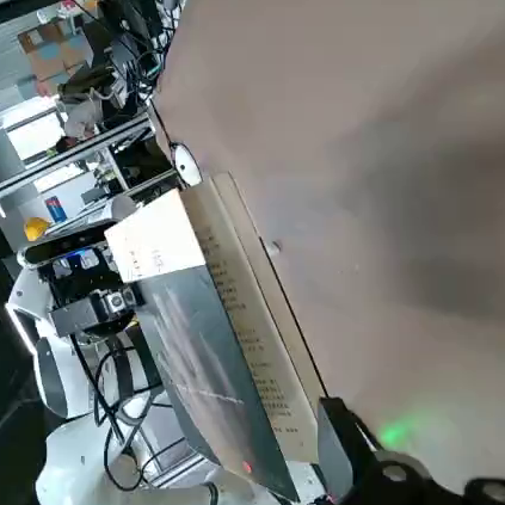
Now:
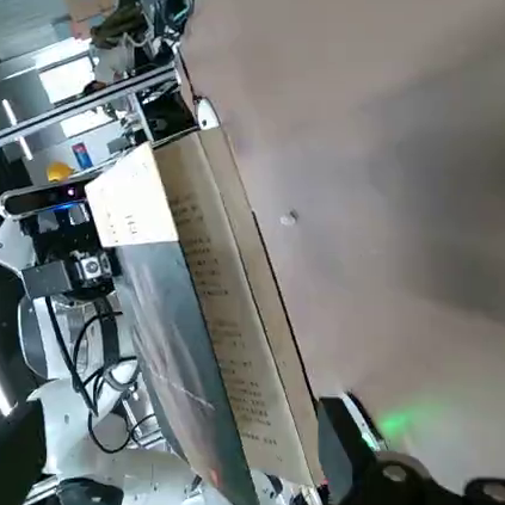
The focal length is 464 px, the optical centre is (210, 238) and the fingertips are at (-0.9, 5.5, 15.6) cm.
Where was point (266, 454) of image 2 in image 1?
[289, 441]
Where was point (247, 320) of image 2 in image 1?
[264, 327]
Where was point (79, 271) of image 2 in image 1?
[104, 306]
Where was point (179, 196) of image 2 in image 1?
[199, 229]
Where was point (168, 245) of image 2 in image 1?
[195, 270]
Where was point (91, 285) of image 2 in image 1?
[113, 319]
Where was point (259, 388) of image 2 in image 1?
[278, 384]
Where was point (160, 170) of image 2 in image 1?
[186, 208]
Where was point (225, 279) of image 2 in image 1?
[241, 295]
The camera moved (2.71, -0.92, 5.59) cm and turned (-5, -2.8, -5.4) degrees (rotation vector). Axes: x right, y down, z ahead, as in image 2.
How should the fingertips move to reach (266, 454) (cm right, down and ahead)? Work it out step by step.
Same point in image 1: (289, 441)
Lens distortion: small
Corrected for the turn = (289, 441) rotated by (5, 2.8, 5.4) degrees = (292, 403)
Shift in y = 403 - 454 = -51 px
Pixels from centre = 403 - 238 = 165 px
Depth = (focal length * move down - pixels from centre * move ahead) / shift = (464 * (-0.92) - 165 * 5.59) / (-51) = (-426.88 - 922.35) / (-51) = -1349.23 / (-51) = 26.5 cm
Right of the camera = (x - centre x) * depth / focal length = (266 - 210) * 26.5 / 464 = 3.2 cm
Down from the camera = (y - centre y) * depth / focal length = (454 - 238) * 26.5 / 464 = 12.3 cm
From the fingertips = (right, down, depth) - fingertips = (3.2, 12.3, 26.5) - (-0.9, 5.5, 15.6) = (4.1, 6.8, 10.9) cm
Is that point where the fingertips would close? no
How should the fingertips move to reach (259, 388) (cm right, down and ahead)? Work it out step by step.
Same point in image 1: (278, 384)
Lens distortion: small
Corrected for the turn = (278, 384) rotated by (5, 2.8, 5.4) degrees = (287, 348)
Shift in y = 348 - 388 = -40 px
Pixels from centre = 348 - 238 = 110 px
Depth = (focal length * move down - pixels from centre * move ahead) / shift = (464 * (-0.92) - 110 * 5.59) / (-40) = (-426.88 - 614.9) / (-40) = -1041.78 / (-40) = 26.0 cm
Right of the camera = (x - centre x) * depth / focal length = (259 - 210) * 26.0 / 464 = 2.7 cm
Down from the camera = (y - centre y) * depth / focal length = (388 - 238) * 26.0 / 464 = 8.4 cm
From the fingertips = (right, down, depth) - fingertips = (2.7, 8.4, 26.0) - (-0.9, 5.5, 15.6) = (3.6, 2.9, 10.4) cm
Is that point where the fingertips would close? no
